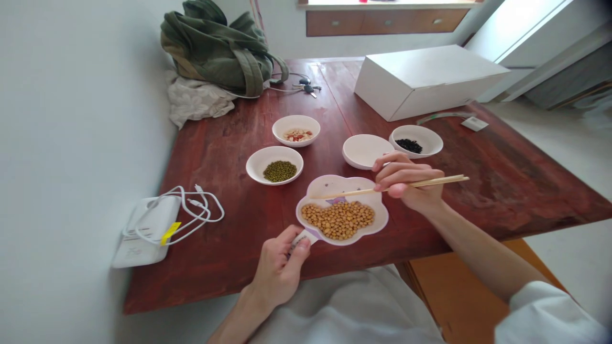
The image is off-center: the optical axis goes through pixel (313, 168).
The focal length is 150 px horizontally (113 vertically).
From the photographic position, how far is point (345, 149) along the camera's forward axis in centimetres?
34.1

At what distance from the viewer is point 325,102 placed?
1.698 ft

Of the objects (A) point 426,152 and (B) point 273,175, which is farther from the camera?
(A) point 426,152

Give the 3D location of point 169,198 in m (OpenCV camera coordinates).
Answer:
(-0.290, 0.079, 0.305)

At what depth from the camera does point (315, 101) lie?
516 millimetres

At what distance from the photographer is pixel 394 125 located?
0.47 m

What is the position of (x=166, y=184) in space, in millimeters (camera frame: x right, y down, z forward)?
(-347, 49, 356)

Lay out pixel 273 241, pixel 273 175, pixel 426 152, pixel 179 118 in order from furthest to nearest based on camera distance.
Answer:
pixel 179 118 → pixel 426 152 → pixel 273 175 → pixel 273 241

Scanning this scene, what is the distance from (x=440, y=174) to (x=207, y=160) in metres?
0.47

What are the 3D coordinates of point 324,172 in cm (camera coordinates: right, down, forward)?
(2.7, 1.0, 36.9)

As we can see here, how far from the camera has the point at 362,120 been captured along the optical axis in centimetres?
47.4

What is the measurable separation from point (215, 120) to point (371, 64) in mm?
500

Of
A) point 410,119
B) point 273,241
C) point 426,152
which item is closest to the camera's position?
point 273,241

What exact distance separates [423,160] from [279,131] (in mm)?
392

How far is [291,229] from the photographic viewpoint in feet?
0.77

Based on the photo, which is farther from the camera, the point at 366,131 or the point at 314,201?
the point at 366,131

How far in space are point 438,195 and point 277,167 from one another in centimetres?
30.4

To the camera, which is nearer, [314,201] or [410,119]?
[314,201]

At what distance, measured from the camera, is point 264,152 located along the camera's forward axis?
0.34 metres

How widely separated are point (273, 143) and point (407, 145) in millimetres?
365

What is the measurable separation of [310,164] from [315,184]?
0.477ft

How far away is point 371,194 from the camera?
25.8 centimetres

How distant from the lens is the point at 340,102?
20.39 inches
